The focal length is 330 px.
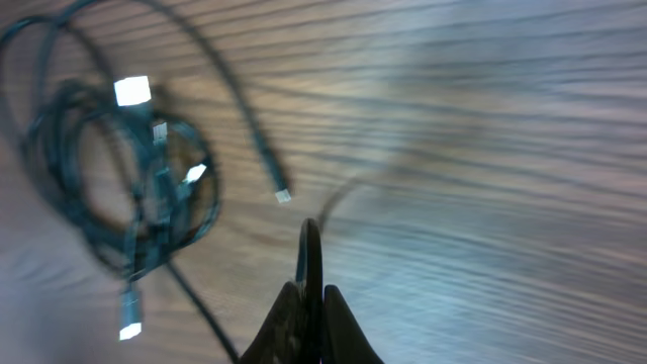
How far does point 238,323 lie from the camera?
0.231m

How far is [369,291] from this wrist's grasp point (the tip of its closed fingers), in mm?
101

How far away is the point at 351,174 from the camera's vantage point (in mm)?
172

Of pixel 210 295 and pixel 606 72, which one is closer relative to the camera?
pixel 606 72

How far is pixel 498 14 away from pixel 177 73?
0.168 meters

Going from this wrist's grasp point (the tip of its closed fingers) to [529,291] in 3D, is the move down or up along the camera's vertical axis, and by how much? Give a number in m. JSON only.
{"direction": "down", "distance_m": 0.019}

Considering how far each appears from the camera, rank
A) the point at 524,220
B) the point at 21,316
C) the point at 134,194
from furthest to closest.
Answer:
1. the point at 21,316
2. the point at 134,194
3. the point at 524,220

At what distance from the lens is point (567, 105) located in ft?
0.433

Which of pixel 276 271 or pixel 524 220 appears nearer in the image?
pixel 524 220

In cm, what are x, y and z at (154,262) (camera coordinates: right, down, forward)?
(-12.1, 5.9, 23.6)

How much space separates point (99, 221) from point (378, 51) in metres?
0.243

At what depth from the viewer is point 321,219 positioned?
0.185 m

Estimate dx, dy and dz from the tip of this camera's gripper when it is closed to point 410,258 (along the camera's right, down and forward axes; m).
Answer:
(0.048, 0.006, 0.078)

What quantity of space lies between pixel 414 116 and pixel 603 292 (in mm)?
115

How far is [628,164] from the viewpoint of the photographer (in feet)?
0.428

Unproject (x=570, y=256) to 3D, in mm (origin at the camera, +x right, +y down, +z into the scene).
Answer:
(113, 34, 146)

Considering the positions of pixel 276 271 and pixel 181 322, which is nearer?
pixel 276 271

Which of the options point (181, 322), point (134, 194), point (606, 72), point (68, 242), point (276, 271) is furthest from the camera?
point (68, 242)

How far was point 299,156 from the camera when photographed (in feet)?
0.589

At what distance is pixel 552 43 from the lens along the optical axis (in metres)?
0.128

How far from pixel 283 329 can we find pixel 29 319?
0.415 meters

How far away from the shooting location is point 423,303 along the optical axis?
6.99 inches

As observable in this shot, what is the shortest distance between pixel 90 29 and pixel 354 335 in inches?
9.64

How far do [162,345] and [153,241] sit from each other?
0.102m

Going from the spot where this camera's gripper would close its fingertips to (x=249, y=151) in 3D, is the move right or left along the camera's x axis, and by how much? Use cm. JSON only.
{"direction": "left", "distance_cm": 4.1}

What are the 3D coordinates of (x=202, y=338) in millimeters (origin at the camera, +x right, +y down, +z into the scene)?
(-90, 121, 249)

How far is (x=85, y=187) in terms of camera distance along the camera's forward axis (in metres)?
0.249
